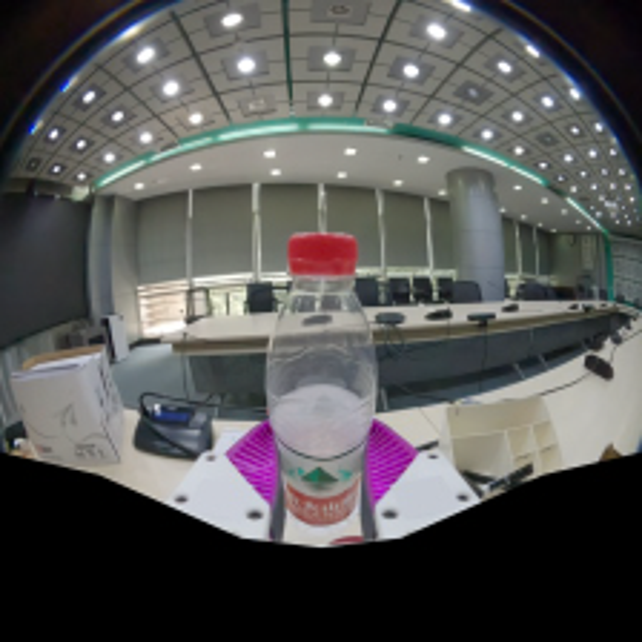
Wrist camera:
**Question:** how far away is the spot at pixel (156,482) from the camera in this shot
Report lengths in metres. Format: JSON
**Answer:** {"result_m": 0.30}

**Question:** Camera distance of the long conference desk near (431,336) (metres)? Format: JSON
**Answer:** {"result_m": 1.58}

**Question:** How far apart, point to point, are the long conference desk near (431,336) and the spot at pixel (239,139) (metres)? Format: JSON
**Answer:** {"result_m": 3.28}

